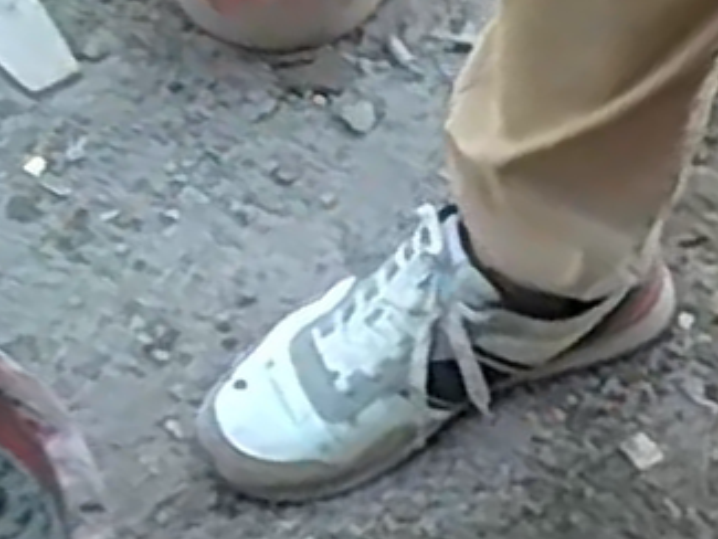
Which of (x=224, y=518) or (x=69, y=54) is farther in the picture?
(x=69, y=54)

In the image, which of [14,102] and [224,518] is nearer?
[224,518]

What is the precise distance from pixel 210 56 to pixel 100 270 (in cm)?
18.5

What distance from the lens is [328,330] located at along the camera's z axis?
0.858 metres

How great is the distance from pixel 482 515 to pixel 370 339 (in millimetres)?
114

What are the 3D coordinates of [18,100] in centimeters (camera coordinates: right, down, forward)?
(-23.5, -11.7, 106.4)

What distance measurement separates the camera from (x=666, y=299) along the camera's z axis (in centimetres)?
91.6

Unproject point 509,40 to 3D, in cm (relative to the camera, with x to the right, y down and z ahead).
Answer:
(7.1, -10.8, 72.3)

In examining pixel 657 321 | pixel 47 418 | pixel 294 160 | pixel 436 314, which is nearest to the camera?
pixel 47 418

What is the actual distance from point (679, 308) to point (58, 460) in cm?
41.3

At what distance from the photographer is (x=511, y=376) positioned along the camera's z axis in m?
0.883

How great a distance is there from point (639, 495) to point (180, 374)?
10.96 inches

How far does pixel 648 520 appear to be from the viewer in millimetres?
845

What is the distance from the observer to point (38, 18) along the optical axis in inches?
43.64

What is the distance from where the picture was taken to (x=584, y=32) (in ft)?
2.229

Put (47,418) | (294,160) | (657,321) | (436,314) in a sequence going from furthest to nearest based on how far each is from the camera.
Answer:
1. (294,160)
2. (657,321)
3. (436,314)
4. (47,418)

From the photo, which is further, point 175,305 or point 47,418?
point 175,305

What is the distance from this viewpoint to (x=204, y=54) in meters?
1.072

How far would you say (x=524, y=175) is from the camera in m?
0.745

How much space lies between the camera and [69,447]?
66.5cm

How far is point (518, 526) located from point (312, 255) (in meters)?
0.232

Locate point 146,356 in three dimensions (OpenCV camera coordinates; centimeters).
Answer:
(-12.8, 5.2, 93.3)

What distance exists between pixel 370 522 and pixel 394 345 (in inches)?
3.85
